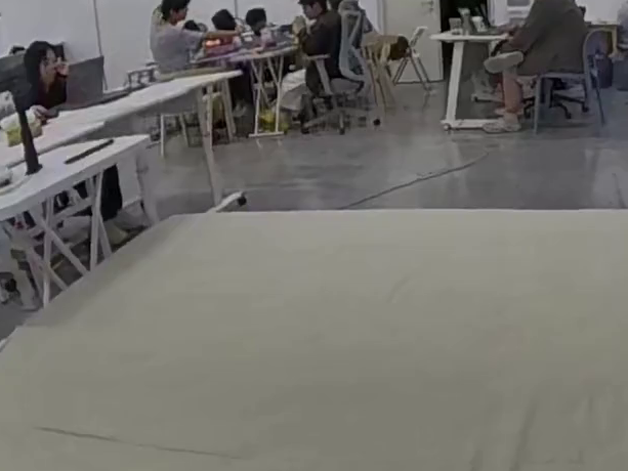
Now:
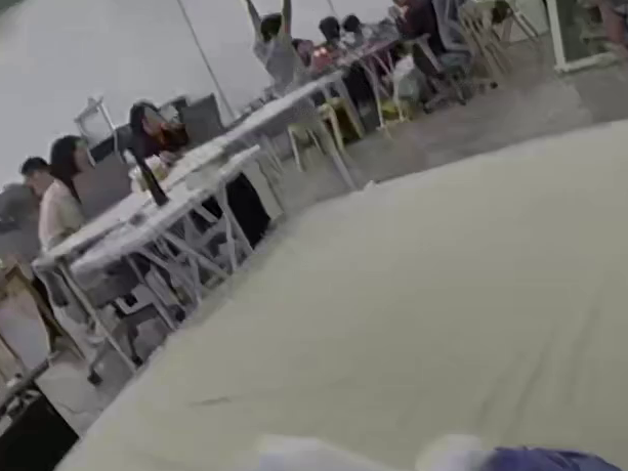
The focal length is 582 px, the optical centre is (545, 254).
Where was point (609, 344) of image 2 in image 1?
[546, 466]
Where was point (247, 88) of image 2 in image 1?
[127, 53]
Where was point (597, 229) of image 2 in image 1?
[521, 331]
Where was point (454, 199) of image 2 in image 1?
[355, 254]
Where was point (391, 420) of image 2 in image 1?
out of view
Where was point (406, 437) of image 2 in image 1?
out of view
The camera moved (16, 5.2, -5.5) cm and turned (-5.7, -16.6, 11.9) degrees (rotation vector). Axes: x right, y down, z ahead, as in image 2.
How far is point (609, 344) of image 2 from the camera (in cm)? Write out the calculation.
In image 1: (546, 466)
Lens distortion: too large to triangulate
Depth ≈ 70.8 cm
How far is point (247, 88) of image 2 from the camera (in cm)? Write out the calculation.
In image 1: (127, 53)
Lens distortion: too large to triangulate
Depth ≈ 790.4 cm
